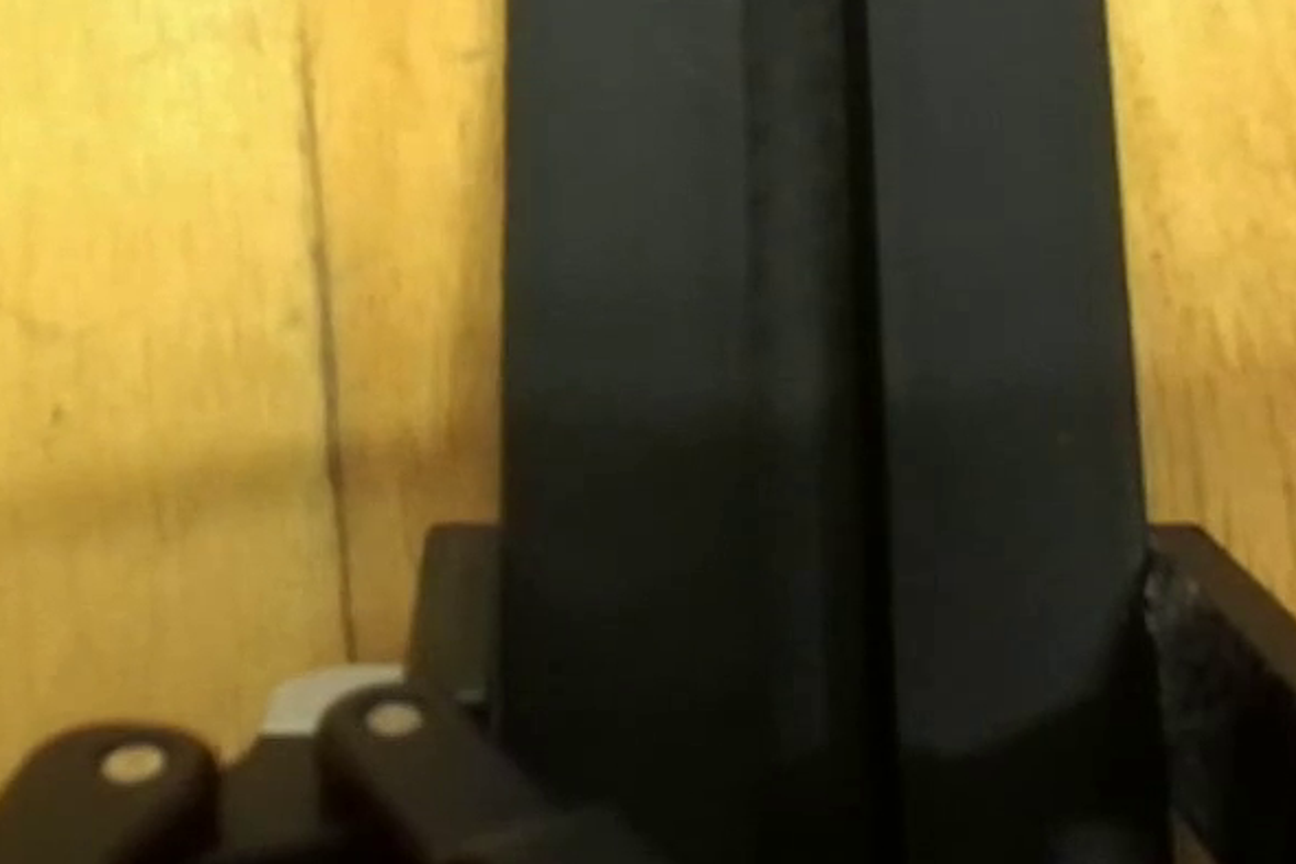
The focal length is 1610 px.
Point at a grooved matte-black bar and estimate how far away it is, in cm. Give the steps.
Location: (683, 544)
Edges: (505, 273), (849, 255)
Size in the image = √((849 - 505)² + (273 - 255)²) = 344 px
Actual size ≈ 3.7 cm
Depth = focal length · actual size / size in the image = 1610 · 3.7 / 344 = 17.3 cm
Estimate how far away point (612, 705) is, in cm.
15.5
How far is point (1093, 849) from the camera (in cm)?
15.4
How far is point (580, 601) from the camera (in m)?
0.156
